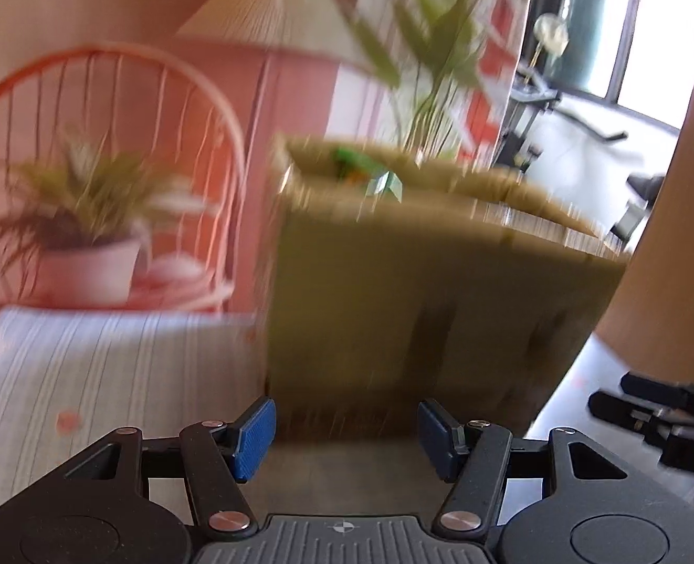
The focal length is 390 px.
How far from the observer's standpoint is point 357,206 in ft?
0.69

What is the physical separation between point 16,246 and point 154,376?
0.26 meters

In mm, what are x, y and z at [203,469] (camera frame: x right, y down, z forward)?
(-30, 39, 72)

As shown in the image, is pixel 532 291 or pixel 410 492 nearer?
pixel 532 291

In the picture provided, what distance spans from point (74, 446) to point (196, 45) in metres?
0.43

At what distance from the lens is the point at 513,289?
0.853 ft

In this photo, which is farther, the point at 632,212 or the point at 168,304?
the point at 632,212

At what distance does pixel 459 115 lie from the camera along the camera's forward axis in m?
0.63

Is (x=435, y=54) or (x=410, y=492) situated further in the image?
(x=435, y=54)

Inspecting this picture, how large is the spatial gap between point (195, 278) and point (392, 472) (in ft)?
1.27

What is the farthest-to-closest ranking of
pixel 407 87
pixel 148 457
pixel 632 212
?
pixel 632 212, pixel 407 87, pixel 148 457

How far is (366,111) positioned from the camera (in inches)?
21.22

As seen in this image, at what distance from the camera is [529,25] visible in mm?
1468

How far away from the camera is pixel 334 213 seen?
210 mm

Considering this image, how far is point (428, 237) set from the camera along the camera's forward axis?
0.23m

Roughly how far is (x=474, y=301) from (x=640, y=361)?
1.693ft

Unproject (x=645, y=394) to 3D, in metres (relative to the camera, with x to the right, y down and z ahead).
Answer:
(0.250, 0.088, 0.247)

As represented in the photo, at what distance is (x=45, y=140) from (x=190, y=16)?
0.695ft

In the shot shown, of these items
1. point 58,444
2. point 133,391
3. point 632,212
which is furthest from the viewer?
point 632,212

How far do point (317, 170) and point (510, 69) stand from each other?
1.697ft

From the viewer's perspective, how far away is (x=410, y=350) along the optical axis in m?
0.27

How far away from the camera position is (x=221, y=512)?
58mm

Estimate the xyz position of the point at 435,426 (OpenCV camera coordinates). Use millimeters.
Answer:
(27, 43, 109)
